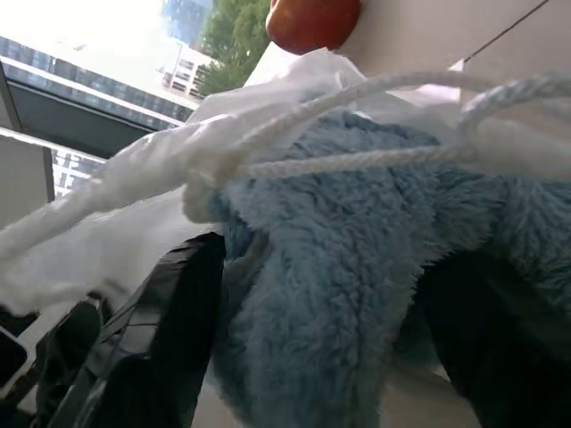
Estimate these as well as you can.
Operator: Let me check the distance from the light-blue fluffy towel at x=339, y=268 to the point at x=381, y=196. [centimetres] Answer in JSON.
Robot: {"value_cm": 1.6}
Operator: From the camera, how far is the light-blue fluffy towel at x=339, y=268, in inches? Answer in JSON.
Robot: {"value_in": 2.5}
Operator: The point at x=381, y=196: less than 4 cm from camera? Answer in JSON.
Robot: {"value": false}
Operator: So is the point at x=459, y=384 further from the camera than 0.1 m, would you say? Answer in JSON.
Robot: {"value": false}
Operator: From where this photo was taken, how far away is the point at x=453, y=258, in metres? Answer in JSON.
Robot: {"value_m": 0.071}
